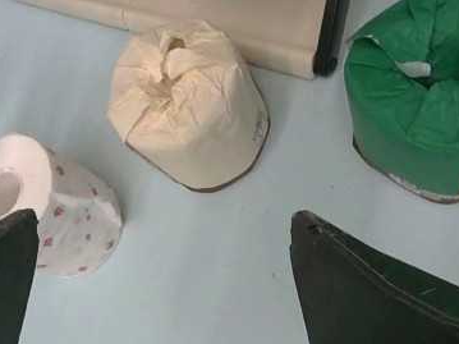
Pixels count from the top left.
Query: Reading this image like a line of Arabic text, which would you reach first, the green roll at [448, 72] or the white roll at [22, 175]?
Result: the green roll
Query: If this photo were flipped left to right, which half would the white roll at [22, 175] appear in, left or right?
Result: right
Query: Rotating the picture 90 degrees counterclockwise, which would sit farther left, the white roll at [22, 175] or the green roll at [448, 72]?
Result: the green roll
